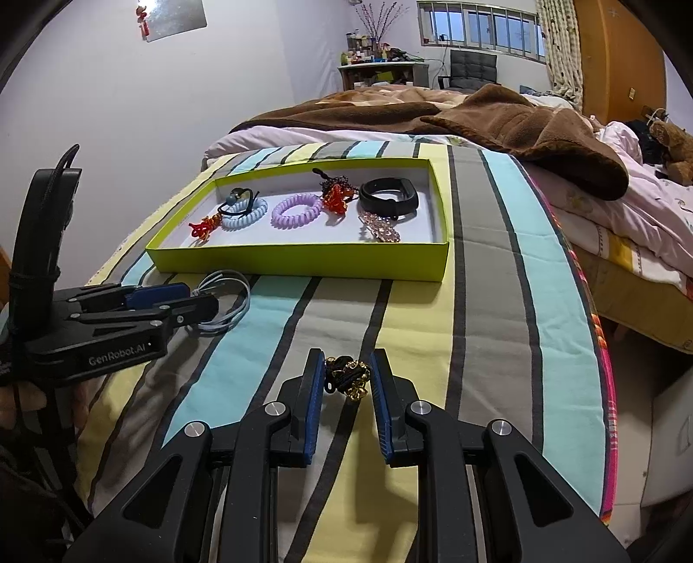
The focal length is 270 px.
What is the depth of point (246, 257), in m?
0.193
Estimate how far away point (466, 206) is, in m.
0.239
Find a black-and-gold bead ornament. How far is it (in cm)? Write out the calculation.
Position in the image: (348, 376)
Opposite edges: (341, 393), (352, 357)
Size in the image = √((352 - 341)² + (393 - 357)²) = 38 px
Real size ≈ 1.9 cm
Distance = focal length · real size / size in the image = 270 · 1.9 / 38 = 13.5 cm
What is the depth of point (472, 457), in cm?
6.2
